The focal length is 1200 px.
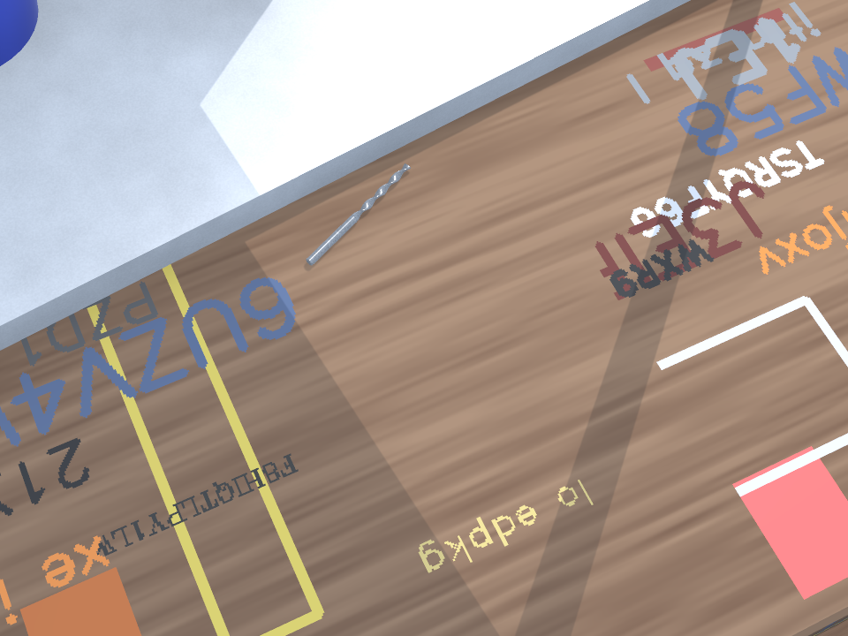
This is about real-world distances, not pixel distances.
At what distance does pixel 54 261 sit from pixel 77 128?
0.05 metres

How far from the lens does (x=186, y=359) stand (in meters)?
0.40

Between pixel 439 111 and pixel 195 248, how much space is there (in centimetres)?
10.1

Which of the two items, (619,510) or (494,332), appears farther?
(494,332)

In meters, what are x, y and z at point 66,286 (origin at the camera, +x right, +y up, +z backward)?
(-0.118, 0.010, -0.397)

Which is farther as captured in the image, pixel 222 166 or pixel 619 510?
pixel 222 166

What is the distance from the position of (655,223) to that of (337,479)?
5.76 inches

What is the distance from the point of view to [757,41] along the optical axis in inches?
18.37

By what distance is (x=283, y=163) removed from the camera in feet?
1.38

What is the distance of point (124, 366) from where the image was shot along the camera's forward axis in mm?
400

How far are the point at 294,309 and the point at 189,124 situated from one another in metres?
0.08

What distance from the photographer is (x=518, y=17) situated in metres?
0.45

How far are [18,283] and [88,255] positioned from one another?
24 mm

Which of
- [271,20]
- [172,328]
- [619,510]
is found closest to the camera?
[619,510]

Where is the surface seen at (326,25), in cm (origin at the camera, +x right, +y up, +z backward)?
(-3.6, 10.9, -44.9)

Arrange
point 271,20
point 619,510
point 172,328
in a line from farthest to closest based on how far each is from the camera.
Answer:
point 271,20 → point 172,328 → point 619,510

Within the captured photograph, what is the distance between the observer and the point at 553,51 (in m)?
0.45

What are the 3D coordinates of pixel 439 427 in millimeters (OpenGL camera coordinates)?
(5, -36, -392)

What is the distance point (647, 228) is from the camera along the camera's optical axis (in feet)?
1.40

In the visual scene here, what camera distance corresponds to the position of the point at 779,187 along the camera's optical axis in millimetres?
436

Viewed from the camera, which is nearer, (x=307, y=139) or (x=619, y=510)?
(x=619, y=510)

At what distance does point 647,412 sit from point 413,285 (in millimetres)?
90

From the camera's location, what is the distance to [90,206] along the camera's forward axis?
16.19 inches
